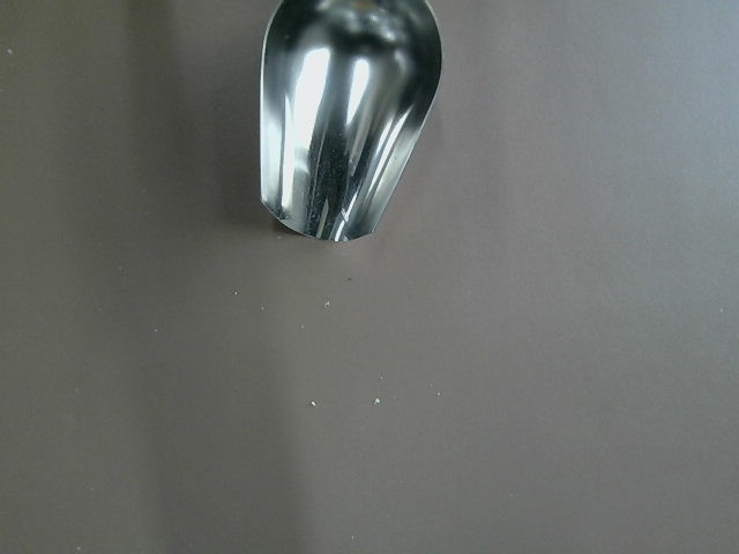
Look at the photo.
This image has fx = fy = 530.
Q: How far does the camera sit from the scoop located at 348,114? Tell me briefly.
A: 11.9 inches or so.
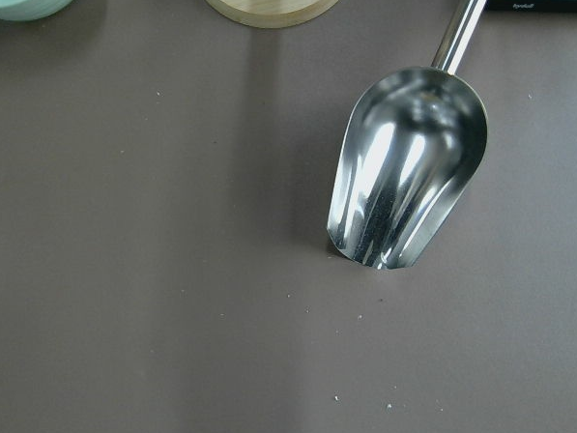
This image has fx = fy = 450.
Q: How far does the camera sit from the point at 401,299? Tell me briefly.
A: 13.5 inches or so.
